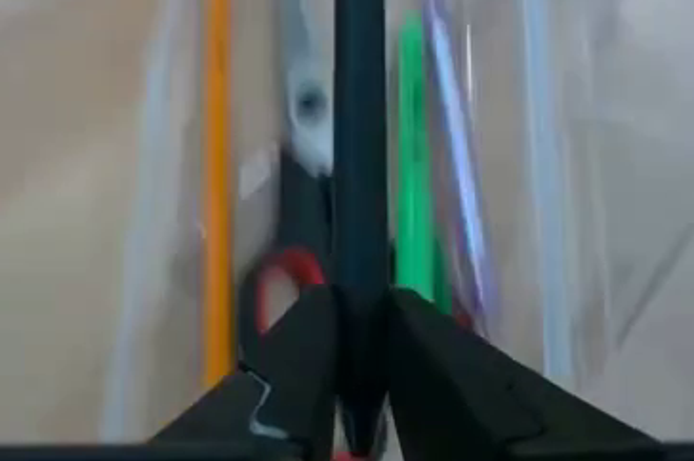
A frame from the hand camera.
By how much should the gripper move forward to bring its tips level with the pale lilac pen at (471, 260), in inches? 3.9
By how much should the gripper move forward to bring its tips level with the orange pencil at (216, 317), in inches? 2.5
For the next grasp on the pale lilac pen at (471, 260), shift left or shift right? right
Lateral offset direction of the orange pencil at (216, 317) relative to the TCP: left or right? left
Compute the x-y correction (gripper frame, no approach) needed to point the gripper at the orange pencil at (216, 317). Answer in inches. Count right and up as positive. -1.4, -1.5
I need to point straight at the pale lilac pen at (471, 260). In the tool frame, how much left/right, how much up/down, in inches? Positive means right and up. 1.9, -1.4
